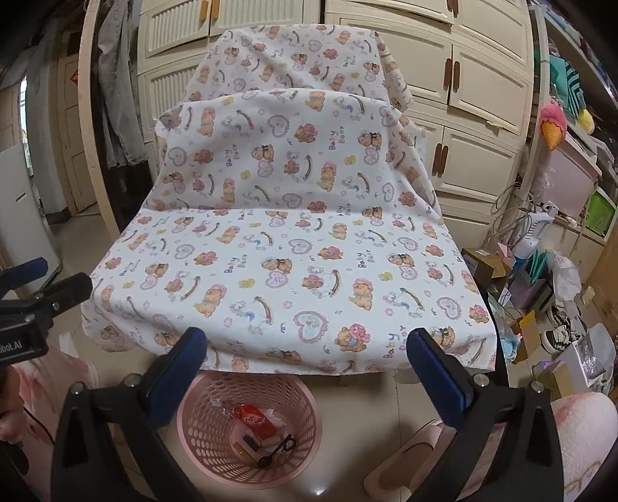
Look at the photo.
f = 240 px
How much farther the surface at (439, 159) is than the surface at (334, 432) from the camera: 153 millimeters.
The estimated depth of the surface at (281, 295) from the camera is 253 millimeters.
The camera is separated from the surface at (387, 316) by 233 millimeters.
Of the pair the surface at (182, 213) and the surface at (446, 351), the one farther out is the surface at (182, 213).
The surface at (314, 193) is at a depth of 376 millimeters.
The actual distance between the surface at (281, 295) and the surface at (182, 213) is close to 282 millimeters.
